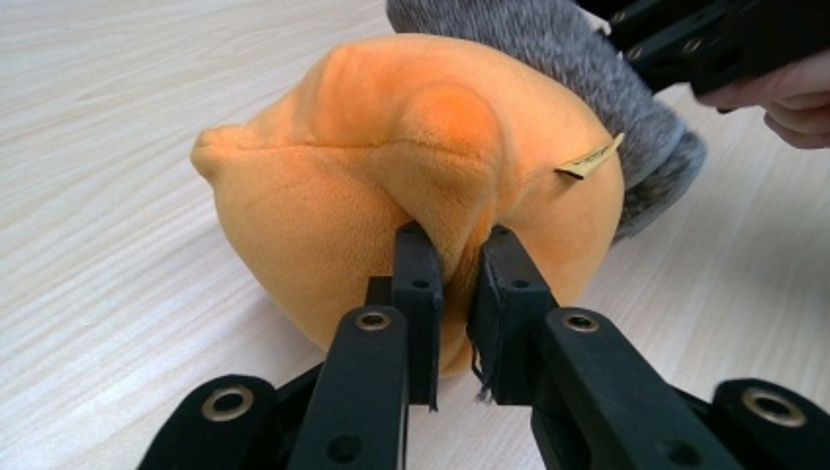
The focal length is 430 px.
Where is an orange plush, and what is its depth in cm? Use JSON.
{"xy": [425, 132], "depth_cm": 8.7}
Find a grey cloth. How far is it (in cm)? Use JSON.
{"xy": [537, 30], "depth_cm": 15.4}
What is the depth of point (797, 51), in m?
0.138
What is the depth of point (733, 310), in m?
0.224
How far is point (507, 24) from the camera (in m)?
0.156
